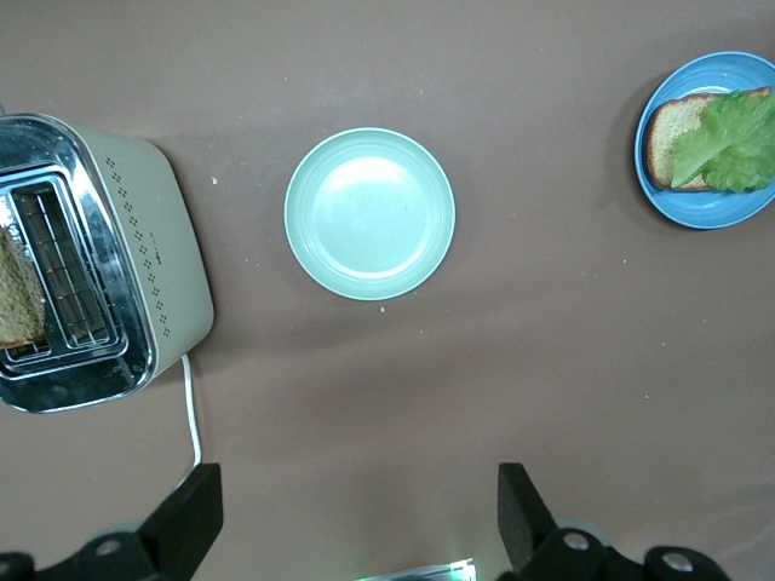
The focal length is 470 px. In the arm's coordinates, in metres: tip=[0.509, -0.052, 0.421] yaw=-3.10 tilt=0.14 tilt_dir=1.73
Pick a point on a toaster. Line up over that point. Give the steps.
Toaster: at (92, 208)
Spot straight below the gripper: (376, 267)
Gap right in the image ~ -0.230 m
Gap up in the image ~ 0.085 m
Image right, in the arm's axes = (cos(yaw), sin(yaw)) = (cos(-3.10), sin(-3.10)) = (-0.999, -0.042)
Image up, in the arm's axes = (-sin(yaw), cos(yaw)) = (0.042, -0.999)
Move = gap right * image right + gap up * image up = -0.230 * (-0.999, -0.042) + 0.085 * (0.042, -0.999) = (0.233, -0.075) m
Target = tip + move = (0.509, -0.052) + (0.233, -0.075) = (0.742, -0.127) m
Distance to move = sqrt(0.233**2 + (-0.075)**2) = 0.245 m
Lined up before the move (within 0.02 m)? 0.245 >= 0.02, so no
